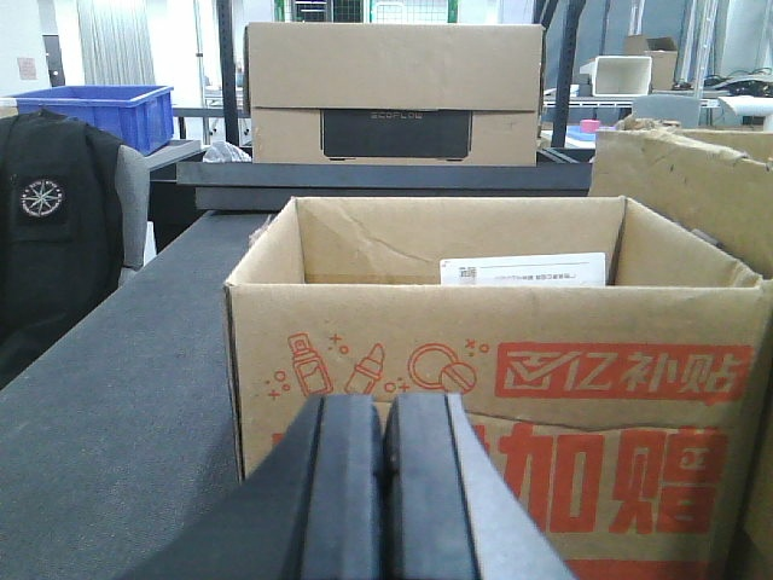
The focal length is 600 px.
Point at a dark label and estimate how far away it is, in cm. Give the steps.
Position in the image: (396, 137)
Endpoints: (322, 133), (470, 134)
Apparent size = sqrt((470 - 322)**2 + (134 - 133)**2) = 148 px
True size ~ 26.0 cm
Depth = focal length * true size / apparent size = 600 * 26.0 / 148 = 105.4 cm
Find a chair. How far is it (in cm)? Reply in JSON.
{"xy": [60, 231], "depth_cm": 98.4}
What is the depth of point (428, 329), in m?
0.224
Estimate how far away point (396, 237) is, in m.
0.368
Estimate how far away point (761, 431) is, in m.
0.240
